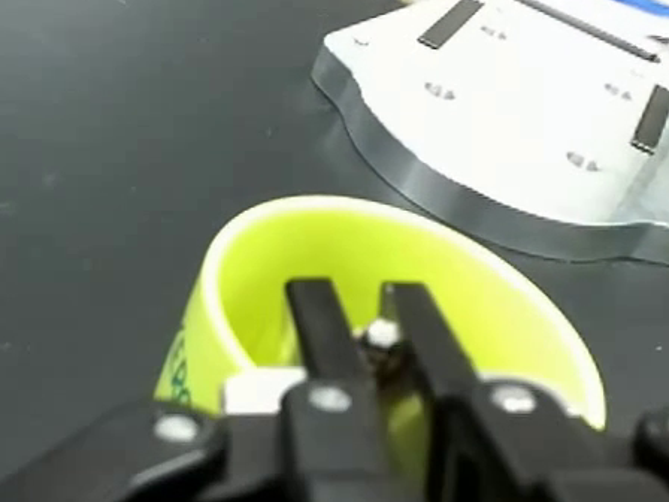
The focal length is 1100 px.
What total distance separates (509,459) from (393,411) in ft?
0.129

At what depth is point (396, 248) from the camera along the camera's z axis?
259 millimetres

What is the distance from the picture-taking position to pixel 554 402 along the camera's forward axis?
136mm

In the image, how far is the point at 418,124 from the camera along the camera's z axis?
0.481 m

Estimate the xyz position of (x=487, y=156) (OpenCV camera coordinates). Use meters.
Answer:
(0.063, -0.041, 0.480)

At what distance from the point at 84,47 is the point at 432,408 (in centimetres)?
36.8

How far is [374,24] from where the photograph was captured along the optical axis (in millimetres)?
551

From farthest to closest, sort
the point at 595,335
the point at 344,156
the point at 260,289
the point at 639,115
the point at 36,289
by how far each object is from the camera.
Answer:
1. the point at 639,115
2. the point at 344,156
3. the point at 595,335
4. the point at 36,289
5. the point at 260,289

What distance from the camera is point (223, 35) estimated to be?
1.739 feet

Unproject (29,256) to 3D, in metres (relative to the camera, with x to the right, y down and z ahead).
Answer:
(-0.099, 0.002, 0.346)

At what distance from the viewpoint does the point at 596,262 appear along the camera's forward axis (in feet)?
1.567

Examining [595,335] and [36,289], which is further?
[595,335]

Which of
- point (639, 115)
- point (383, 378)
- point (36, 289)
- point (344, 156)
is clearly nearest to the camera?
point (383, 378)

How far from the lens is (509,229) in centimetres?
45.6

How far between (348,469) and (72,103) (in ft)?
1.145

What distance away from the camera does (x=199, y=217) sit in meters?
0.400

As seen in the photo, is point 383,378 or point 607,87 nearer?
point 383,378

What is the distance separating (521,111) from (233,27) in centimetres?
14.4

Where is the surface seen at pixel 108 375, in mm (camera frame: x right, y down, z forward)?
(-67, 37, 318)

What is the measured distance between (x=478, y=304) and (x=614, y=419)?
6.14 inches

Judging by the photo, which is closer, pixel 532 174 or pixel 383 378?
pixel 383 378

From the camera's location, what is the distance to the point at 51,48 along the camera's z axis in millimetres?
461

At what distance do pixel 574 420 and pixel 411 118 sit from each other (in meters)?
0.361
